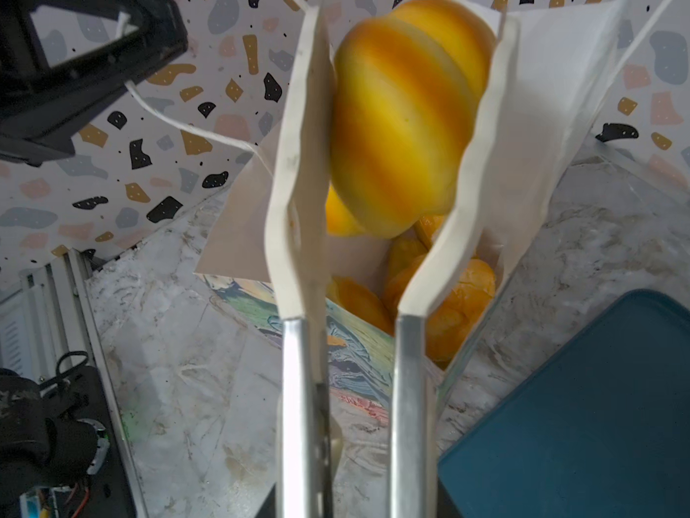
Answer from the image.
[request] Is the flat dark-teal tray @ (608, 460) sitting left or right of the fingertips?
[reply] right
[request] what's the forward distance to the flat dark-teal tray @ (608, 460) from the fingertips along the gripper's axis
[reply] 5.8 in
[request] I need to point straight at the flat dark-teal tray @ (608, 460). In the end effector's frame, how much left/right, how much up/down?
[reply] right 9.0 in / down 6.9 in
